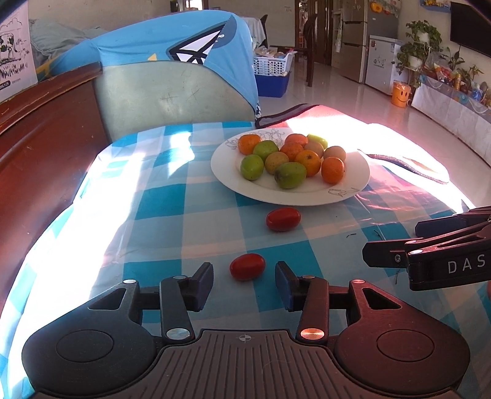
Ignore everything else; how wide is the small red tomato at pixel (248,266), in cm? roughly 2.8 cm
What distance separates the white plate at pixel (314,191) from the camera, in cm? Roughly 23.8 cm.
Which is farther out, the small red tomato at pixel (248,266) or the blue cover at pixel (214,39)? The blue cover.
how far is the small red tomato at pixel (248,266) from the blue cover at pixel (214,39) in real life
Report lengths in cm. Best guess: 38.3 cm.
